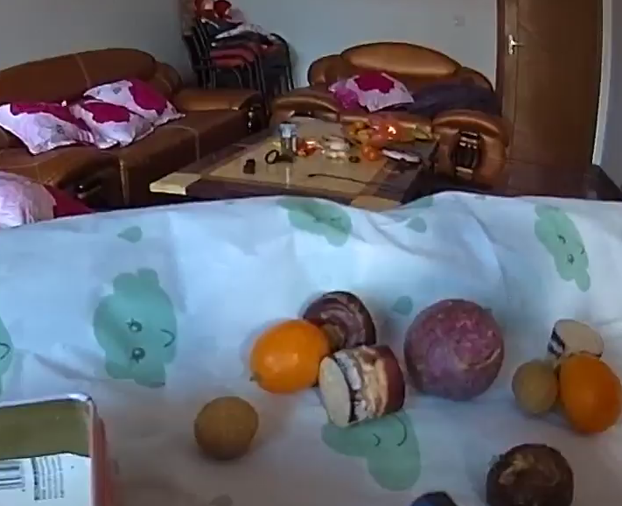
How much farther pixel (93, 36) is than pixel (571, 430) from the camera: 2.95m.
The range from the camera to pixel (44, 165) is 1.85m.
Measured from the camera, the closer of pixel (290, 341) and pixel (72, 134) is pixel (290, 341).
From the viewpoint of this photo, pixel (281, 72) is 4.12m away.
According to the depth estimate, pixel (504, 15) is 3.81m from the camera.
